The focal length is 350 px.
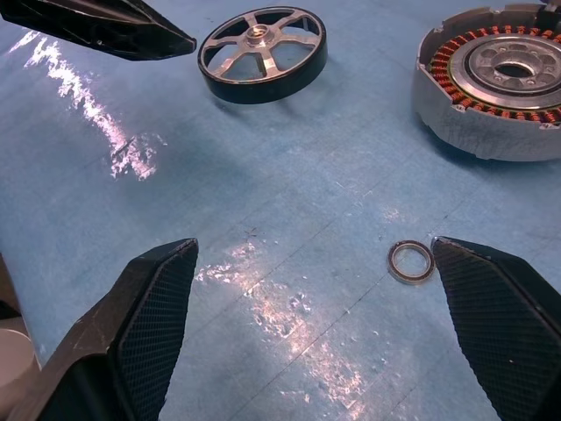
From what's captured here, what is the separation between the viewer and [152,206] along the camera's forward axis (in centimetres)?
19.8

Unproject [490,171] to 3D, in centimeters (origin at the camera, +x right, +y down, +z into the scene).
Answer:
(10.3, -1.9, 16.6)

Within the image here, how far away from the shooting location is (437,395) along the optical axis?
12.3 centimetres

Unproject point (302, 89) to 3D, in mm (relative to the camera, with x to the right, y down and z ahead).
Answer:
(16, -78, 222)

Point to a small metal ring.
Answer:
(410, 261)

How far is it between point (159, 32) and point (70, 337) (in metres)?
0.12

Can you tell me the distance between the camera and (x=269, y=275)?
161 millimetres

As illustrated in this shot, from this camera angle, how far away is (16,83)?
312 millimetres

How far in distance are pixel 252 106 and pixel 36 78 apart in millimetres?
225

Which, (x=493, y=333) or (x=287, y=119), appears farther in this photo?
(x=287, y=119)

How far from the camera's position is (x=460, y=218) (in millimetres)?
157

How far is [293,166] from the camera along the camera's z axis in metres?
0.19

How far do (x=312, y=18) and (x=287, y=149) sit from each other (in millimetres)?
89

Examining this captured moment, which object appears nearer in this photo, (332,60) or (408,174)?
(408,174)

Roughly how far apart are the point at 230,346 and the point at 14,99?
11.89 inches

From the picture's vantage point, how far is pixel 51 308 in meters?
0.18

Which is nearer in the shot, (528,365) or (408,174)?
(528,365)

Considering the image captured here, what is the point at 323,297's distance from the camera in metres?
0.15
